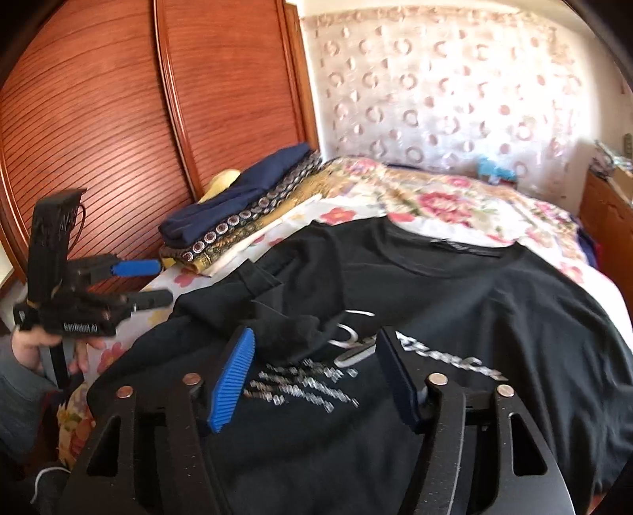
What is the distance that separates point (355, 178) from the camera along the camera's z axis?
112.9cm

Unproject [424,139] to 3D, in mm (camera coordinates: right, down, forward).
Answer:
(858, -1037, 1582)

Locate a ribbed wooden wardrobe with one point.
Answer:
[99,131]

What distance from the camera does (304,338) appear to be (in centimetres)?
19.3

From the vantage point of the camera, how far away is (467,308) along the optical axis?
0.669 ft

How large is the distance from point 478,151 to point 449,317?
1878 mm

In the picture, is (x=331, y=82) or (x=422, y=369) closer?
(x=422, y=369)

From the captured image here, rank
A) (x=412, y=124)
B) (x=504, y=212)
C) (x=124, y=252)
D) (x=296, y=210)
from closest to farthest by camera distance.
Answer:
(x=296, y=210), (x=124, y=252), (x=504, y=212), (x=412, y=124)

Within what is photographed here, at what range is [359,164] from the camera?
125.7cm

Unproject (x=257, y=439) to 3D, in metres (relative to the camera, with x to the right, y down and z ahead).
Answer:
(-0.041, 0.118, 0.144)

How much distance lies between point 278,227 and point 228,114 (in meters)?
0.737

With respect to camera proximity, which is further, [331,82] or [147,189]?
[331,82]

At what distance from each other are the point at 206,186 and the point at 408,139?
1.611m

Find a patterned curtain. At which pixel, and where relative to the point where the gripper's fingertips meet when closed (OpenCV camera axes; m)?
[435,91], offset (0.892, -1.366, 1.152)

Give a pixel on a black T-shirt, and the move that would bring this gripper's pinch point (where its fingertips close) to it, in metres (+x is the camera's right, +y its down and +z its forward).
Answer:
(455, 293), offset (0.139, -0.016, 0.087)

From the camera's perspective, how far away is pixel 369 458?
0.126 metres

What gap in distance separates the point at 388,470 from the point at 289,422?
0.078 meters

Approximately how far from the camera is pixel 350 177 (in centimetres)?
113.7

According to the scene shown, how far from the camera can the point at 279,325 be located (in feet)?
0.658

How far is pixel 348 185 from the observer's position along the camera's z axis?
107.0 cm
